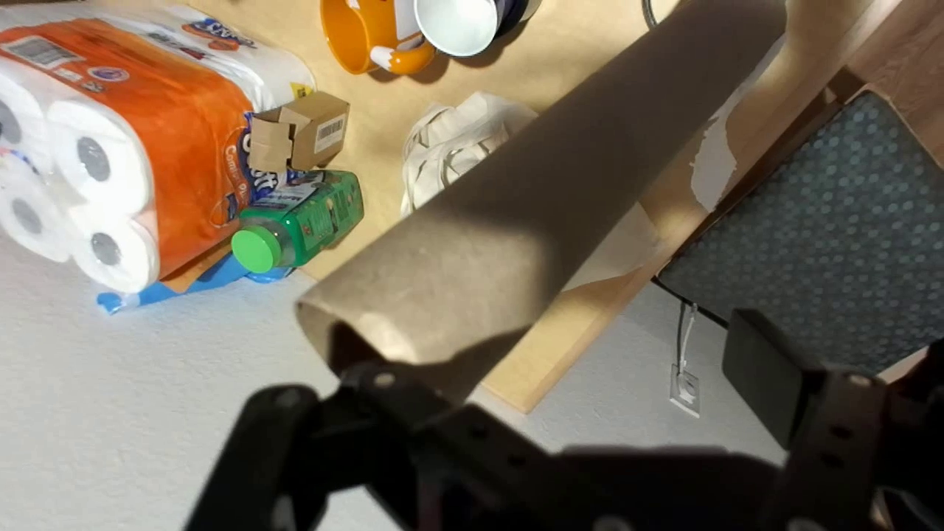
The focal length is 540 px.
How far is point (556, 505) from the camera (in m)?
0.073
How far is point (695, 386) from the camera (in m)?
1.209
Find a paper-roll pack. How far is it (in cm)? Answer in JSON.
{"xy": [133, 83], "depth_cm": 54.3}
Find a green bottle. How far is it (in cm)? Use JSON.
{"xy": [303, 218], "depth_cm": 67.8}
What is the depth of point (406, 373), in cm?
12.0
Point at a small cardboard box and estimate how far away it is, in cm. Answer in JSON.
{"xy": [299, 130], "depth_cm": 65.7}
